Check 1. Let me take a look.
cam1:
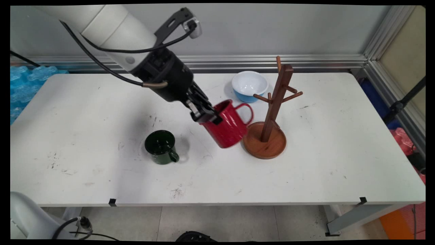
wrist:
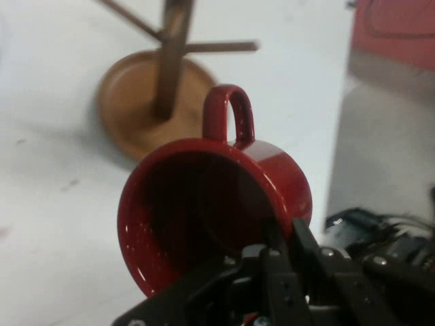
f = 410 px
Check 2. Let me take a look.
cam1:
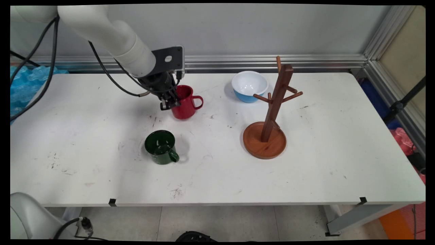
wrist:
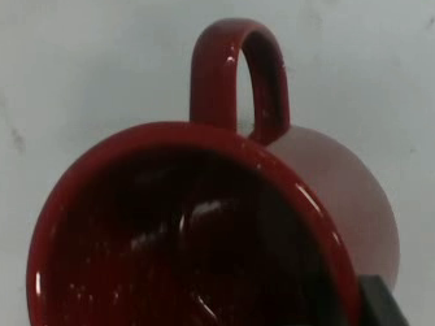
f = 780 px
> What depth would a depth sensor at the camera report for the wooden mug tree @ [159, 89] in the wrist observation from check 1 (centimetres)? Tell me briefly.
Looks like 41.1 centimeters.
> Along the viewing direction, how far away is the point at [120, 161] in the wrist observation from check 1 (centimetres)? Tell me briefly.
Maybe 44.6 centimeters.
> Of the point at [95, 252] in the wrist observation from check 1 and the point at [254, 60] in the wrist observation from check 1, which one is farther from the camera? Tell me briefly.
Looks like the point at [254, 60] in the wrist observation from check 1.
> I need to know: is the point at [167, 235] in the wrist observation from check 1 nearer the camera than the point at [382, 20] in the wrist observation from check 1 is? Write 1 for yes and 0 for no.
1
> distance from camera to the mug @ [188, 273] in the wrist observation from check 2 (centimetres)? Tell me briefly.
Close to 25.1 centimeters.
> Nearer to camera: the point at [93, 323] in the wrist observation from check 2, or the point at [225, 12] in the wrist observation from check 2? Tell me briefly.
Closer: the point at [93, 323] in the wrist observation from check 2
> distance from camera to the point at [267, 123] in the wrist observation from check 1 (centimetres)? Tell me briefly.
Maybe 49.7 centimeters.
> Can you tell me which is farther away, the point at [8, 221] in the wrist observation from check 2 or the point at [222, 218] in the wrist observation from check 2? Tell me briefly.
The point at [8, 221] in the wrist observation from check 2 sits farther back.
